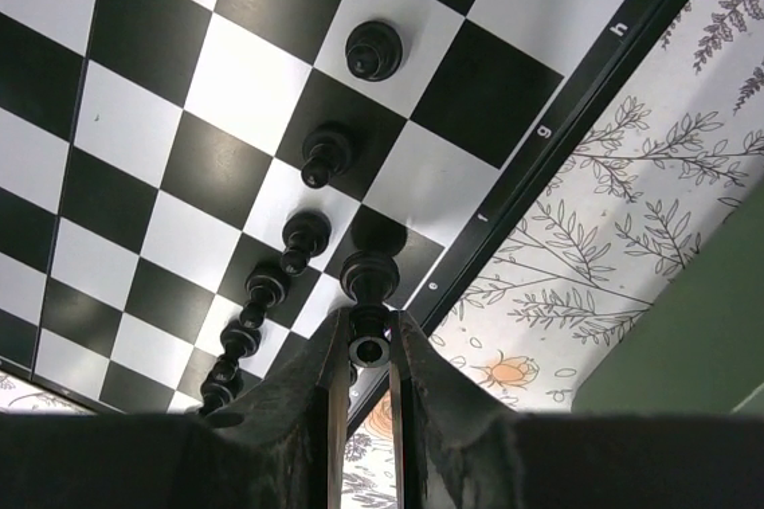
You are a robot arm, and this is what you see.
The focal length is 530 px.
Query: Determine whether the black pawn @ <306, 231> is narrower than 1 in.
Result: yes
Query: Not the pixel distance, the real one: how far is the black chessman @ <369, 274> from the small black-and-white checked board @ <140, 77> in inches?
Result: 3.7 in
